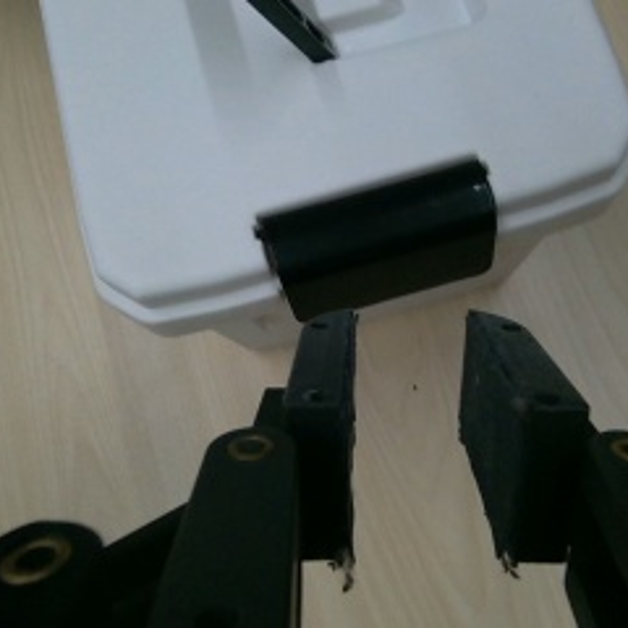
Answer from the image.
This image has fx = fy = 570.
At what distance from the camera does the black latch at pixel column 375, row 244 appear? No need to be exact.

Around 17cm

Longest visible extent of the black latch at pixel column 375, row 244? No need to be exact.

Around 7cm

